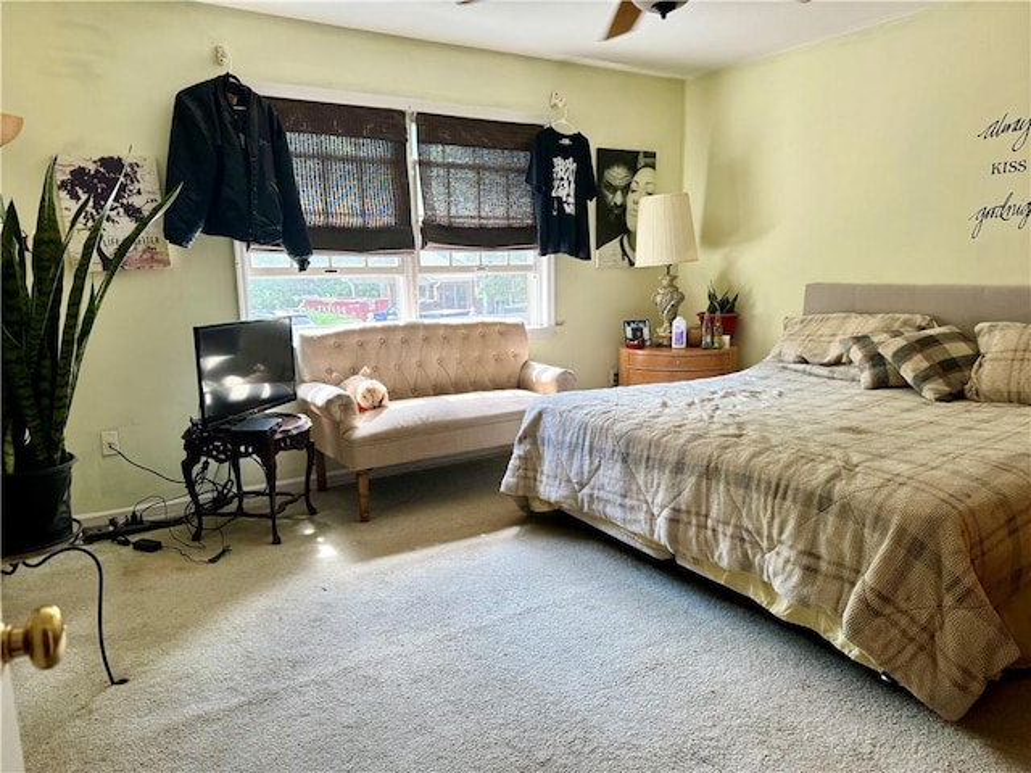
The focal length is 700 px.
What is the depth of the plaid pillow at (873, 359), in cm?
339.1
